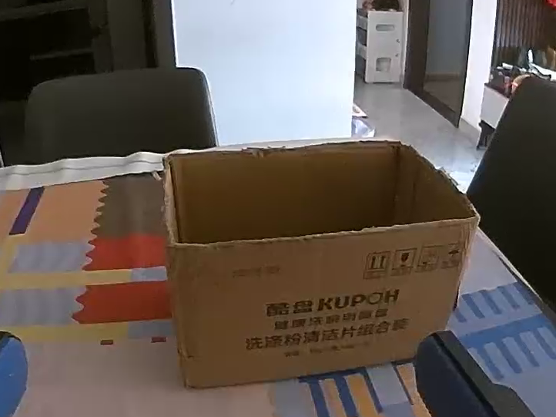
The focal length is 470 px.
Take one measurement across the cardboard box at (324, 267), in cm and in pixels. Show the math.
True span ≈ 20.8 cm
Opposite edges: (311, 140), (336, 371)
Span in pixels = √((336 - 311)² + (371 - 140)²) = 232 px
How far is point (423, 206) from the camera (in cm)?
40.6
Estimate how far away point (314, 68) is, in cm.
151.5
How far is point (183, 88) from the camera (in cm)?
89.5
